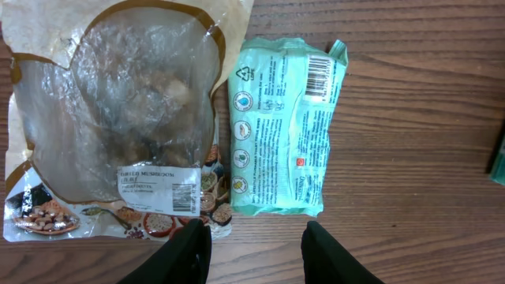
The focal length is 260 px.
Along its longest axis, the teal packet at x=286, y=77 measures five inches.
Looking at the Pantree pouch at x=123, y=63 and the teal packet at x=286, y=77, what sits nearer the lens is the Pantree pouch.
The vector from the teal packet at x=286, y=77 to the Pantree pouch at x=123, y=63 has a length of four inches.
